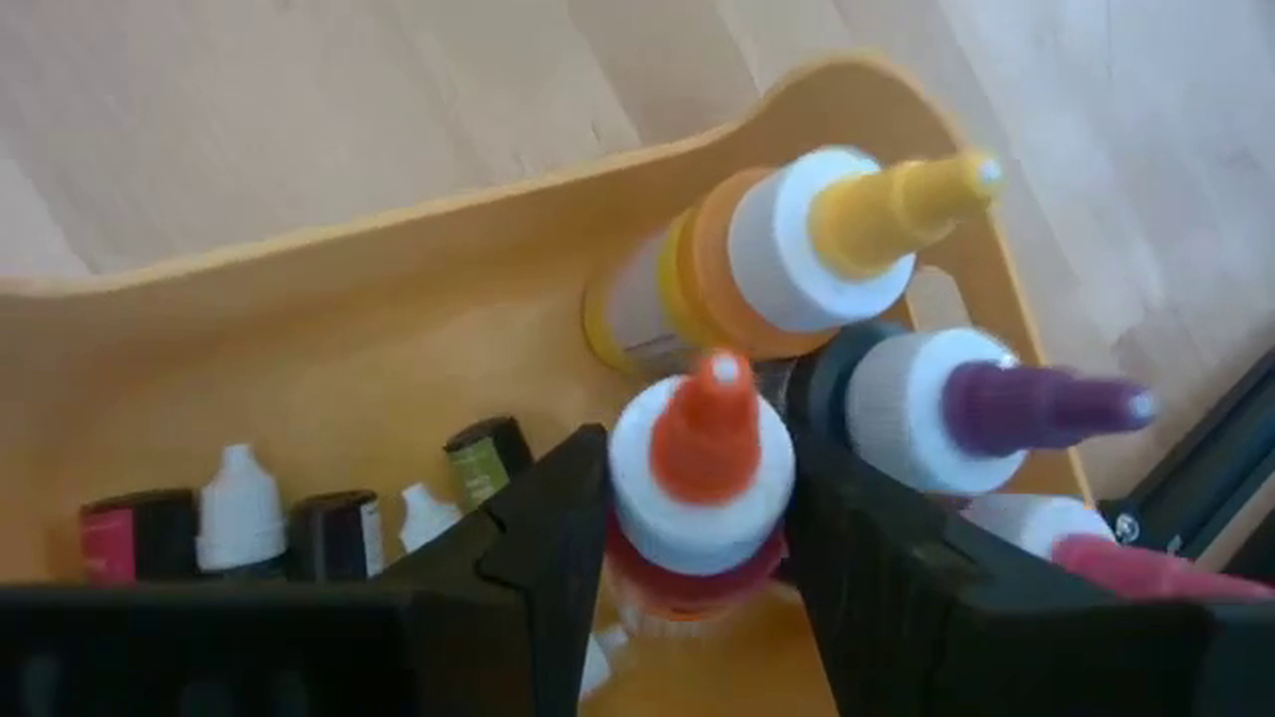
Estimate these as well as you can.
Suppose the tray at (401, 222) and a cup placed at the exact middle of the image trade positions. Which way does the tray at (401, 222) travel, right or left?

right

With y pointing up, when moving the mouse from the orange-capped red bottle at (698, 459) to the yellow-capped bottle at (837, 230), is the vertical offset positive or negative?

positive

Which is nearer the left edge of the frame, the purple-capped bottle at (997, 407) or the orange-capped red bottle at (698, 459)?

the orange-capped red bottle

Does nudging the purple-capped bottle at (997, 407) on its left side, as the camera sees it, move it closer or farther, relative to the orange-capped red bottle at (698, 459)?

farther

